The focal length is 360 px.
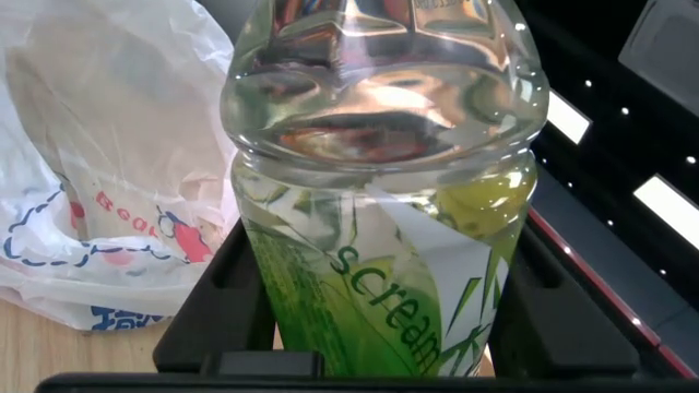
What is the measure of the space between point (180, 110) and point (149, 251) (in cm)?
17.9

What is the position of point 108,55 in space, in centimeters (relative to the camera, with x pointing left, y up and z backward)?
(20.6, 12.2, -30.3)

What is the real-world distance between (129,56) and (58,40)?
1.91 inches

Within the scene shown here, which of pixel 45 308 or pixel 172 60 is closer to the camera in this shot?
pixel 45 308

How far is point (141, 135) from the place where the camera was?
1.137 feet

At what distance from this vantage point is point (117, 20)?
29.3 cm

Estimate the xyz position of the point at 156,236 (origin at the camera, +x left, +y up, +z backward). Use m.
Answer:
(0.156, -0.032, -0.288)

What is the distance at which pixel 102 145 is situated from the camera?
12.04 inches

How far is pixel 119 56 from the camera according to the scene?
0.308 meters

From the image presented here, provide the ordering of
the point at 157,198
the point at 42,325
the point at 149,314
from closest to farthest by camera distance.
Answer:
the point at 42,325, the point at 149,314, the point at 157,198

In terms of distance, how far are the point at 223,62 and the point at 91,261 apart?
0.213 meters

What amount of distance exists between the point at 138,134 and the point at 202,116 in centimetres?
6.4

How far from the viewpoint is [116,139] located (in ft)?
1.062

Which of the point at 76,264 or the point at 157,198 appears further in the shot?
the point at 157,198

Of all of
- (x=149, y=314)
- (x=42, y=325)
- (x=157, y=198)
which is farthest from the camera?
(x=157, y=198)

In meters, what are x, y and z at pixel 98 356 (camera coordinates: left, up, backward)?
(0.138, -0.088, -0.195)

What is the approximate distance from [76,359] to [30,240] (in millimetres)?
66

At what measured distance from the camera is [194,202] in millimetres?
324

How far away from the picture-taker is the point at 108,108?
31.8 cm

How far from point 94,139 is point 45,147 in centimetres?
5.6

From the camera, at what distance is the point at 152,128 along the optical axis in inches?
13.72

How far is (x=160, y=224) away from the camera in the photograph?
299mm
